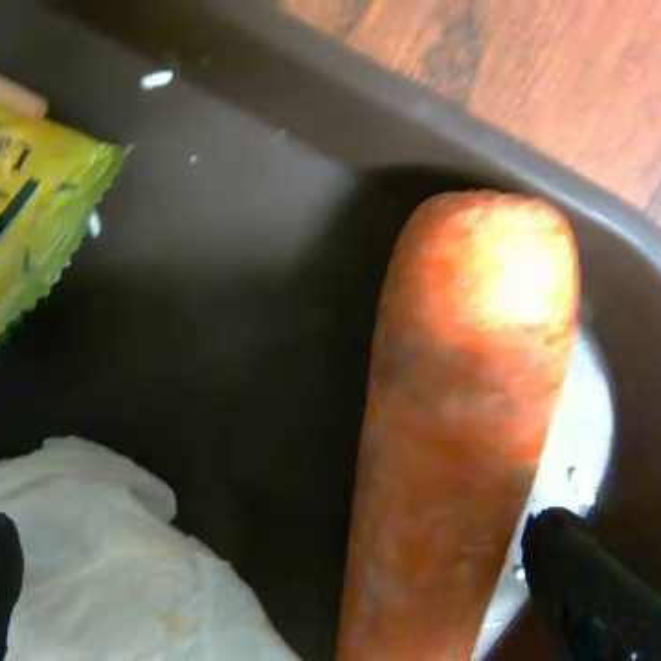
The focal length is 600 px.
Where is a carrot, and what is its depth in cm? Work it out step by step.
Pixel: (476, 322)
Edge pixels: (365, 419), (542, 442)
Apparent size = √((542 - 365)² + (442 - 419)²) = 178 px
Real size ≈ 2.6 cm
Distance from the camera = focal length × real size / apparent size = 600 × 2.6 / 178 = 8.8 cm
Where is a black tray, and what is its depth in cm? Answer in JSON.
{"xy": [186, 357], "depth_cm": 11.5}
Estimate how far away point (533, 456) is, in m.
0.088
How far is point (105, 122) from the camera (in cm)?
11.0
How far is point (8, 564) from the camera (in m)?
0.092
